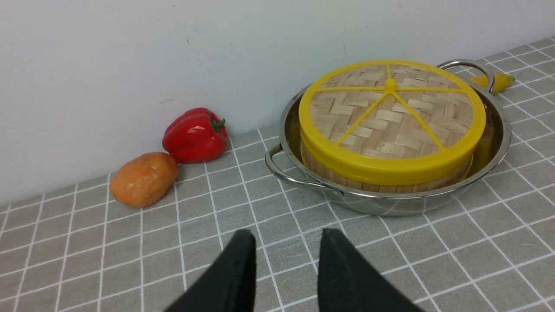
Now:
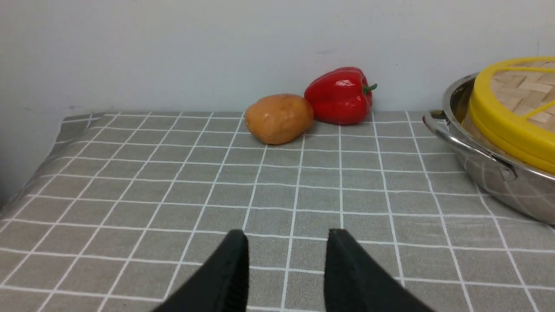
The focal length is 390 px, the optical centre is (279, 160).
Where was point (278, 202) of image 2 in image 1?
[167, 270]
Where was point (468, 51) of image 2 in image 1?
[291, 68]
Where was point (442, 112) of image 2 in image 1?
[280, 145]
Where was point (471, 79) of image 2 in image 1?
[297, 102]
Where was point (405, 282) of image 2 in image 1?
[285, 310]
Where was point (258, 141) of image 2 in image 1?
[131, 207]
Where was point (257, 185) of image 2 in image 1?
[144, 258]
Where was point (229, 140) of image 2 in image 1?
[103, 213]
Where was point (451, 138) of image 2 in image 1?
[287, 178]
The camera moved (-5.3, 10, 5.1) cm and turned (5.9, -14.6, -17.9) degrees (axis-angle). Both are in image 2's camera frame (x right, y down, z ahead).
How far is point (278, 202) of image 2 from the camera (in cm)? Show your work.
Match in image 1: (167, 270)
Lens distortion: small
Corrected for the turn = (167, 270) rotated by (-5.9, 14.6, 17.9) degrees = (233, 283)
Parallax in y = 283 - 202 = 81 px
Pixels from centre = 283 - 160 = 123 px
Depth = (focal length * move down - pixels from centre * move ahead) / parallax = (390 * 10 - 123 * 5.1) / 81 = (3900 - 627.3) / 81 = 3272.7 / 81 = 40.4 cm
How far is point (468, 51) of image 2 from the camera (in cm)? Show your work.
Match in image 1: (291, 68)
Lens distortion: small
Corrected for the turn = (291, 68) rotated by (-5.9, 14.6, 17.9) degrees = (414, 130)
Parallax in y = 130 - 51 = 79 px
Pixels from centre = 130 - 160 = -30 px
Depth = (focal length * move down - pixels from centre * move ahead) / parallax = (390 * 10 - (-30) * 5.1) / 79 = (3900 - (-153)) / 79 = 4053 / 79 = 51.3 cm
